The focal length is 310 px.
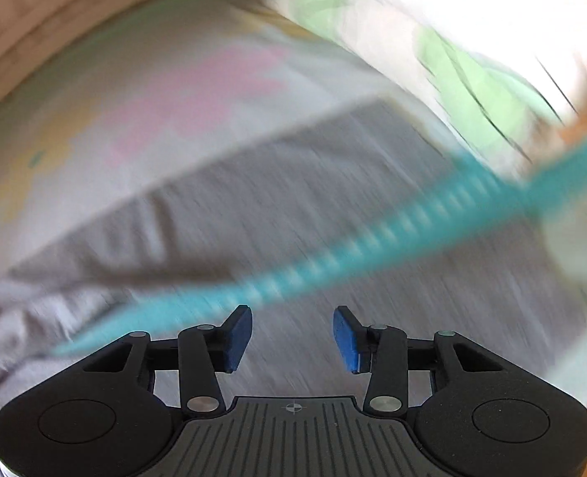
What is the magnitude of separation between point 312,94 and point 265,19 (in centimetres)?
21.6

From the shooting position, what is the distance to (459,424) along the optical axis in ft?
0.153

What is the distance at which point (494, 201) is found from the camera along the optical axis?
19.0 cm

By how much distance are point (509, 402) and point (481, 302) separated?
0.142 meters

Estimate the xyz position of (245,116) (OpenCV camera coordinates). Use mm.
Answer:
(-43, -114, 269)

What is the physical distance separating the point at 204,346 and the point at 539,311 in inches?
8.48

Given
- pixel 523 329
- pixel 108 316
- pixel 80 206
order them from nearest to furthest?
1. pixel 523 329
2. pixel 108 316
3. pixel 80 206

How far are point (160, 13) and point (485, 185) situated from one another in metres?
0.664

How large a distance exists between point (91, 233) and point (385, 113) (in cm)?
28.4

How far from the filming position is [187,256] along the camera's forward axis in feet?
0.701

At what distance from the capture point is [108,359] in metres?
0.072

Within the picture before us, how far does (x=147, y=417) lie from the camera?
1.95 inches

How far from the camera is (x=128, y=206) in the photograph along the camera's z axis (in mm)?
247

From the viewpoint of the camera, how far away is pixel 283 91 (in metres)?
0.277

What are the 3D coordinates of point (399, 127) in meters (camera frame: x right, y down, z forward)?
(0.087, -0.092, 0.233)

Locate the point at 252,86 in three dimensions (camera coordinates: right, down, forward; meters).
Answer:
(-0.042, -0.156, 0.289)

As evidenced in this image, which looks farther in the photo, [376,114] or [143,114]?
[143,114]

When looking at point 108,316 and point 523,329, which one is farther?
point 108,316

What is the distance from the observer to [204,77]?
1.038ft

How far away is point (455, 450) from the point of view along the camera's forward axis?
1.59 inches

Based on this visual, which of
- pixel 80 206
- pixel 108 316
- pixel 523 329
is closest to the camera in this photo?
pixel 523 329

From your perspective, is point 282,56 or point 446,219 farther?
point 282,56

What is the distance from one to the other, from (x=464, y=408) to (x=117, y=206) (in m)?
0.288
